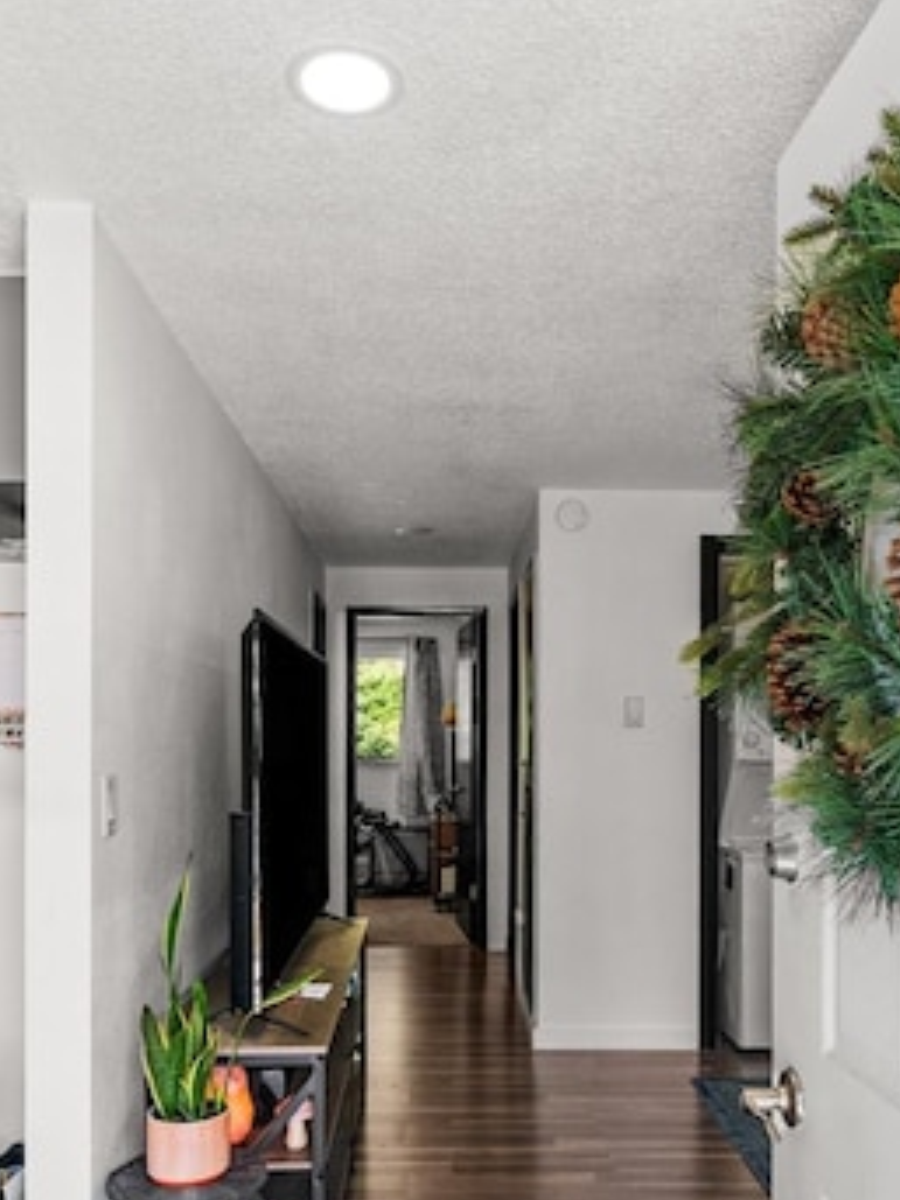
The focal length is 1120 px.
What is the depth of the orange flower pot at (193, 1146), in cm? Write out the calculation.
Edges: (144, 1150), (232, 1150)
True size ≈ 17.0 cm
Size in the image = 232 − 144 = 88 px
Depth = focal length × true size ÷ size in the image = 1120 × 17.0 ÷ 88 = 216.4 cm
